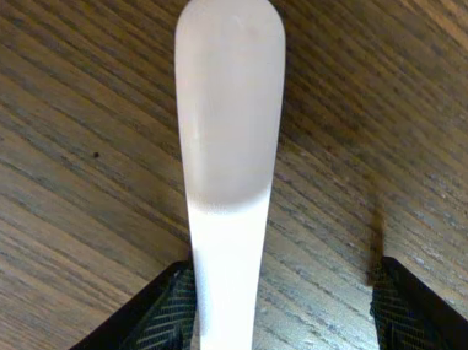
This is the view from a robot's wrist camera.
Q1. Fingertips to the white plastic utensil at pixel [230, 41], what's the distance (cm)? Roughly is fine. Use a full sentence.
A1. The straight-line distance between the gripper tips and the white plastic utensil at pixel [230, 41] is 6 centimeters.

